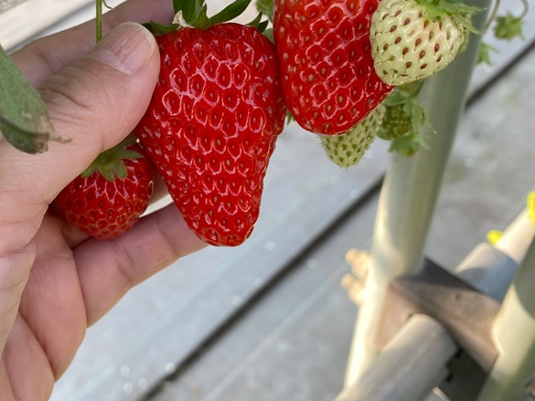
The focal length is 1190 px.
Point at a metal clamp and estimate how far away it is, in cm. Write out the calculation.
Pixel: (450, 315)
Opposite edges: (411, 275), (485, 379)
Size in the image = √((485 - 411)² + (379 - 275)²) = 128 px
Physical size ≈ 4.7 cm
Depth = focal length · physical size / size in the image = 1190 · 4.7 / 128 = 43.7 cm
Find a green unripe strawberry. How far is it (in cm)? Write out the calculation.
Pixel: (416, 34)
Opposite edges: (375, 70), (452, 3)
Size in the image = √((452 - 375)² + (70 - 3)²) = 102 px
Physical size ≈ 2.2 cm
Depth = focal length · physical size / size in the image = 1190 · 2.2 / 102 = 25.7 cm
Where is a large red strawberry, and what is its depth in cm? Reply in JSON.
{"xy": [212, 116], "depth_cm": 29.0}
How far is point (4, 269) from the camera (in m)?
0.308
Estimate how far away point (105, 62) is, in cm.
27.8
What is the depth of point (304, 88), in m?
0.275
